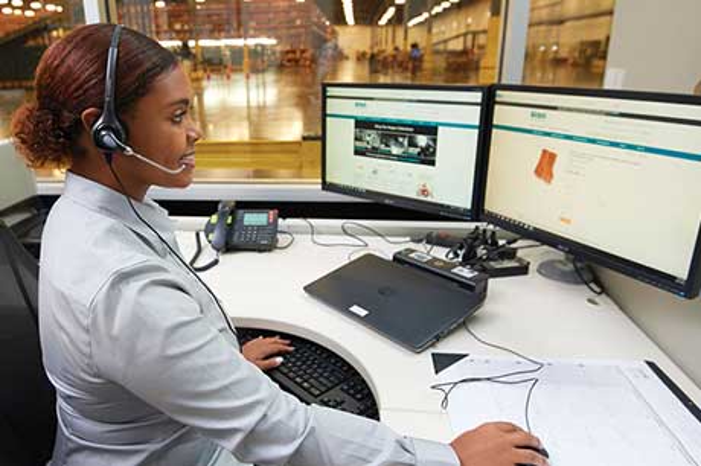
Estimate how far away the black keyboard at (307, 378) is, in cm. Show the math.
Endpoints: (237, 338), (377, 403)
Real span ≈ 32.6 cm
Span in pixels = √((377 - 237)² + (403 - 338)²) = 154 px
Focal length ≈ 510 px
Distance from the camera = focal length × real span / span in pixels = 510 × 32.6 / 154 = 108.0 cm
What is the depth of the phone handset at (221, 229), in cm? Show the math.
Endpoints: (228, 200), (217, 252)
Real span ≈ 16.4 cm
Span in pixels = √((228 - 217)² + (252 - 200)²) = 53 px
Distance from the camera = focal length × real span / span in pixels = 510 × 16.4 / 53 = 157.8 cm
